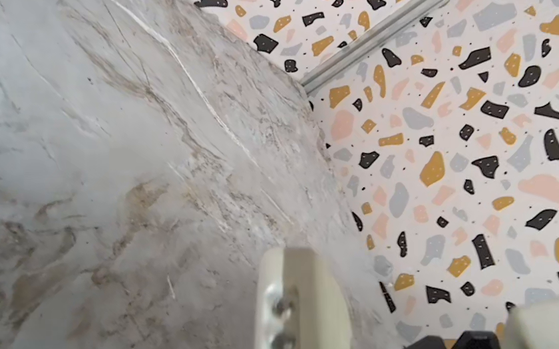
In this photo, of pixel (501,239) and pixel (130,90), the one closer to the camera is pixel (130,90).
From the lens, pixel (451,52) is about eighty-three centimetres away.
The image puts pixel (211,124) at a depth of fifty-three centimetres.
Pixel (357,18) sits eighty-six centimetres from the camera.
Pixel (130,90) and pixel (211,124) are twelve centimetres apart.
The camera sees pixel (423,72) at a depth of eighty-six centimetres.
